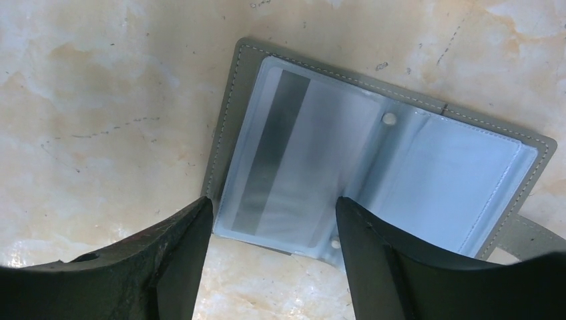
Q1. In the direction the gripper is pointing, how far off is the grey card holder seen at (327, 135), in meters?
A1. about 0.024 m

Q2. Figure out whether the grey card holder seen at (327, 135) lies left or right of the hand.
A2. right

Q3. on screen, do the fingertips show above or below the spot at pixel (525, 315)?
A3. above

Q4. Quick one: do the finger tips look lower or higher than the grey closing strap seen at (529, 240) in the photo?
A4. higher

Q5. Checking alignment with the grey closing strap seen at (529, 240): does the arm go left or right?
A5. right

